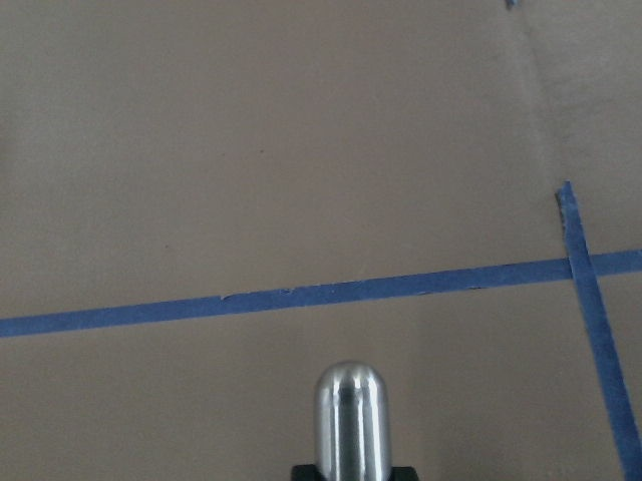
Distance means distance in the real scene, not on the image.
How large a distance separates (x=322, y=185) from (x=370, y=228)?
0.112 ft

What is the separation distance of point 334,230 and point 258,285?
46mm

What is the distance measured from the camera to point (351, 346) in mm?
214

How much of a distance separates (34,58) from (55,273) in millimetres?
147

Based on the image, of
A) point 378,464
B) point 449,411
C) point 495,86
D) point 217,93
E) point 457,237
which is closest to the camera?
point 378,464

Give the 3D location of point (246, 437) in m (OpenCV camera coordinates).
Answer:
(-0.034, 0.087, 0.209)

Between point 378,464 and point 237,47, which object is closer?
point 378,464

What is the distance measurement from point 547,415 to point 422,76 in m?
0.175

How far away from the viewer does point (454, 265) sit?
0.218 metres

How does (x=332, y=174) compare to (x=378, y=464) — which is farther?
(x=332, y=174)

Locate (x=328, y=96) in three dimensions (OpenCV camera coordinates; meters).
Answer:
(0.004, -0.080, 0.254)

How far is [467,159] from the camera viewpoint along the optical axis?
0.760 ft

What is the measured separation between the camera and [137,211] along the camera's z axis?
251 millimetres

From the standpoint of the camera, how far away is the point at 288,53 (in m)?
0.266

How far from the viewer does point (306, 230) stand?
0.233 meters

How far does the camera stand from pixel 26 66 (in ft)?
0.962

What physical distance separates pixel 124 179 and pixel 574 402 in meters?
0.245

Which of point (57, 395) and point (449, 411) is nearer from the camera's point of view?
point (449, 411)

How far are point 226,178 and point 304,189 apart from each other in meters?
0.043

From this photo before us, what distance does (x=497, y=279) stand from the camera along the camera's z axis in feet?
0.698

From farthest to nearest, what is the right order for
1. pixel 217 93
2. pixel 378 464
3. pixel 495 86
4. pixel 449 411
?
pixel 217 93
pixel 495 86
pixel 449 411
pixel 378 464

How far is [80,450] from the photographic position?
0.218 m

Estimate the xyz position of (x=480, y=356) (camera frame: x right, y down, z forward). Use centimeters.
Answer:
(7.0, 4.9, 20.4)
